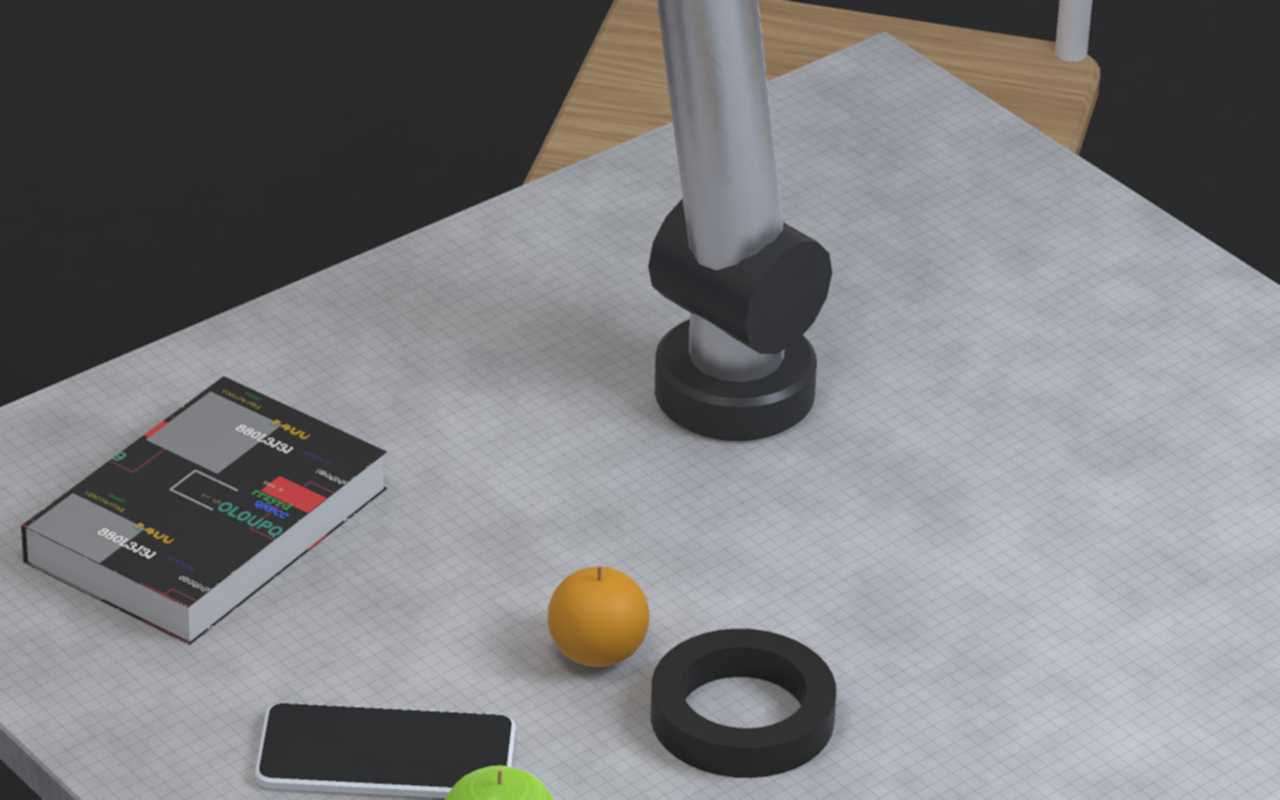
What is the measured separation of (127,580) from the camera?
2900 millimetres

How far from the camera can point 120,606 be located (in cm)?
291.7

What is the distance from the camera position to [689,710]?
281.6cm

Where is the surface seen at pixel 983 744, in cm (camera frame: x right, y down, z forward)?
(20.8, 20.9, 283.4)

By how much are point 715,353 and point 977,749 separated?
1.204 ft

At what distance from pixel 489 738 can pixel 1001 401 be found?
49.2 cm

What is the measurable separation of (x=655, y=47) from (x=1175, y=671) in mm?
1340

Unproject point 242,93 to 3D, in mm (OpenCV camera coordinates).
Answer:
(-414, -319, 4874)

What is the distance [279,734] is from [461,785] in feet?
0.522

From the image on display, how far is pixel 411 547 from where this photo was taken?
297.5cm

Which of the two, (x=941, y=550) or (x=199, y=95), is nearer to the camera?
(x=941, y=550)

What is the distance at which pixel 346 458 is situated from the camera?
2997mm

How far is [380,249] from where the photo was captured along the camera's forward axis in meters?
3.241

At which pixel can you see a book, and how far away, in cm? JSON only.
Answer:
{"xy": [204, 509], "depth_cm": 295.1}

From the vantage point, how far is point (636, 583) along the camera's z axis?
2.874 metres

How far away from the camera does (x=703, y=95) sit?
2910mm

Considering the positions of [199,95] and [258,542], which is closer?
[258,542]

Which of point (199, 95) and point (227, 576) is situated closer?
point (227, 576)
